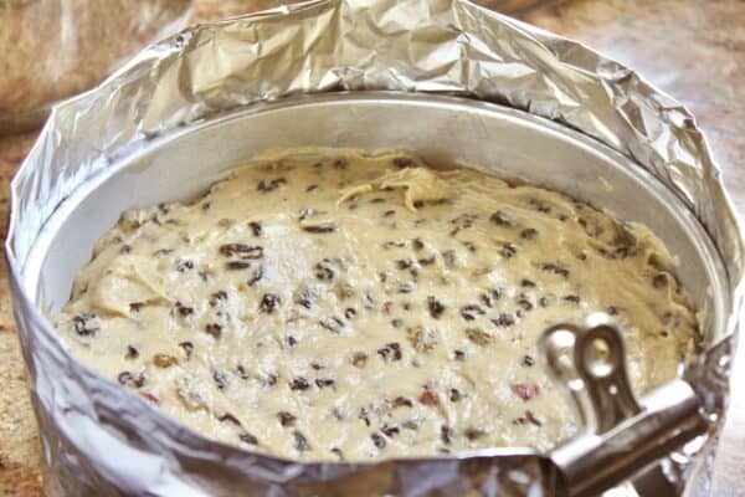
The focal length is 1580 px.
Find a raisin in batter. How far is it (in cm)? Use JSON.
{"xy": [369, 306], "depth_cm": 51.3}
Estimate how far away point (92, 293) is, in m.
0.512
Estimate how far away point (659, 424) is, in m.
0.387
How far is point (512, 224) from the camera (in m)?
0.547
